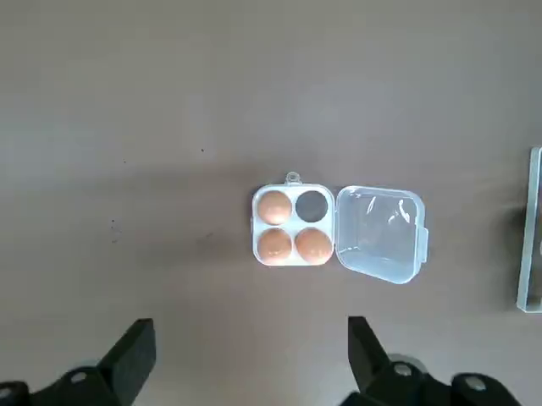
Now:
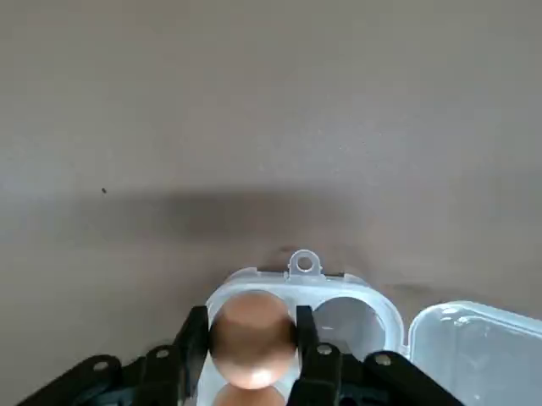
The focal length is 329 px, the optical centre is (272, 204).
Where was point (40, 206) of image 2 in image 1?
[169, 160]
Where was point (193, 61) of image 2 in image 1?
[237, 88]
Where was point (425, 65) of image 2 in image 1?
[344, 86]
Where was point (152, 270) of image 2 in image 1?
[224, 187]
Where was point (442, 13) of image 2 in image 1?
[351, 62]
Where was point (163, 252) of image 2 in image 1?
[228, 178]
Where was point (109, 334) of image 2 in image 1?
[206, 217]
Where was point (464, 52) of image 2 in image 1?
[361, 79]
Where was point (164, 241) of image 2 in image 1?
[229, 173]
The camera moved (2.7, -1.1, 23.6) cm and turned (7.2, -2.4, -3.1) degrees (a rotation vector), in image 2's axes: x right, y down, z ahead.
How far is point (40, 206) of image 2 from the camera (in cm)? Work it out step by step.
In image 1: (169, 160)
Lens distortion: small
Corrected for the turn = (169, 160) rotated by (-7.2, 2.4, 3.1) degrees = (186, 197)
Disparity in x = 186 - 40 = 146 px
Pixels from centre = 186 - 272 = -86 px
Depth = (focal length * move right - pixels from centre * move ahead) / disparity = (329 * 2.7 - (-86) * 23.6) / 146 = (888.3 - (-2029.6)) / 146 = 2917.9 / 146 = 20.0 cm
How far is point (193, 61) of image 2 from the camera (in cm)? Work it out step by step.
In image 1: (237, 88)
Lens distortion: small
Corrected for the turn = (237, 88) rotated by (-7.2, 2.4, 3.1) degrees = (257, 132)
Disparity in y = 132 - 61 = 71 px
Pixels from centre = 132 - 204 = -72 px
Depth = (focal length * move down - pixels from centre * move ahead) / disparity = (329 * (-1.1) - (-72) * 23.6) / 71 = (-361.9 - (-1699.2)) / 71 = 1337.3 / 71 = 18.8 cm
